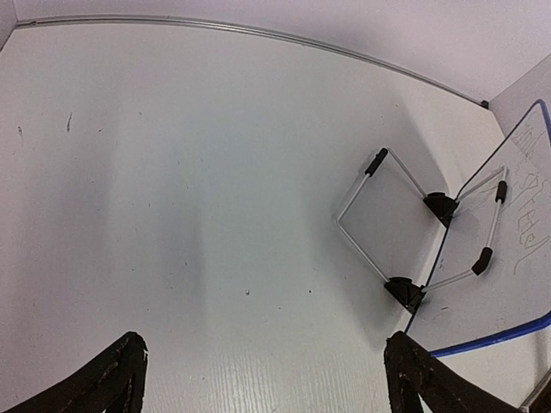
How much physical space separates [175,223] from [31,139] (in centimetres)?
19.3

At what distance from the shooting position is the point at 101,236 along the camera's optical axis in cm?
23.8

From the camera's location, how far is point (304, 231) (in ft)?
1.007

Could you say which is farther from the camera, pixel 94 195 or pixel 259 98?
pixel 259 98

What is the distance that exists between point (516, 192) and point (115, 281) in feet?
1.261

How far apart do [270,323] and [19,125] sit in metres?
0.349

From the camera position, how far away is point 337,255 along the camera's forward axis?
0.309 metres

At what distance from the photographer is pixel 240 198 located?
29.8cm

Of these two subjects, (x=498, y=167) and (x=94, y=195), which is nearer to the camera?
(x=94, y=195)

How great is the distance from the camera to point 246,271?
27.1 cm

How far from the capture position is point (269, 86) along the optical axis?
1.223ft

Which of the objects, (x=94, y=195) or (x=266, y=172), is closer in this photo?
(x=94, y=195)

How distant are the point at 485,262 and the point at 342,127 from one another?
0.848 feet

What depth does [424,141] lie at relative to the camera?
44.7cm

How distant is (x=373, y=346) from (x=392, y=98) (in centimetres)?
39.9

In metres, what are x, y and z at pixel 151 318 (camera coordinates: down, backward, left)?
(0.102, -0.227, 0.101)

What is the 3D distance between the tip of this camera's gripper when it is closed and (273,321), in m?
0.178

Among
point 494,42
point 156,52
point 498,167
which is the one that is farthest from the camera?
point 494,42

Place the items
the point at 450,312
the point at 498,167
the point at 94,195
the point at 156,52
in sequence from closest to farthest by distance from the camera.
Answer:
1. the point at 450,312
2. the point at 94,195
3. the point at 498,167
4. the point at 156,52

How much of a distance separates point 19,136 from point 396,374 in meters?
0.380

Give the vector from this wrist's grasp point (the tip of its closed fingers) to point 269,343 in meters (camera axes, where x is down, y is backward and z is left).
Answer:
(0.080, -0.157, -0.001)

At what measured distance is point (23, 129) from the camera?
24.2cm

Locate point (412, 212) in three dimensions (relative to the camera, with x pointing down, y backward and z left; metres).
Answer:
(0.015, -0.373, -0.201)

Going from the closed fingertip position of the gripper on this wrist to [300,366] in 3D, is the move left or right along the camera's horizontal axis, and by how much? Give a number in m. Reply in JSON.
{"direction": "right", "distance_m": 0.030}

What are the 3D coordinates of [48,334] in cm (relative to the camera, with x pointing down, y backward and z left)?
(11.6, -18.8, 19.2)

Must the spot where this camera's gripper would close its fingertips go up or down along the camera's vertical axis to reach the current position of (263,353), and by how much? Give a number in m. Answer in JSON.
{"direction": "down", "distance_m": 0.088}

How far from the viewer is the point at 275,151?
33.4 centimetres
